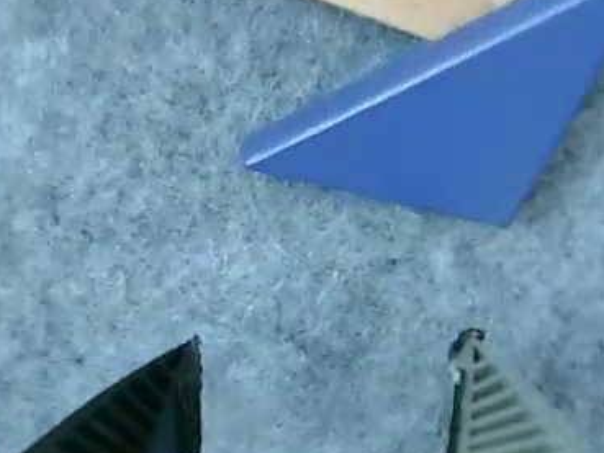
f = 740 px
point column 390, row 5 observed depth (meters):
0.113
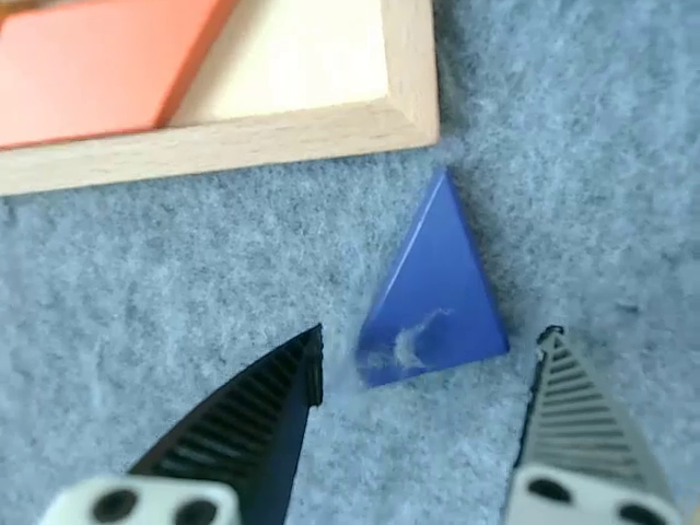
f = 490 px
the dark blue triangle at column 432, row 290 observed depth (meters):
0.119
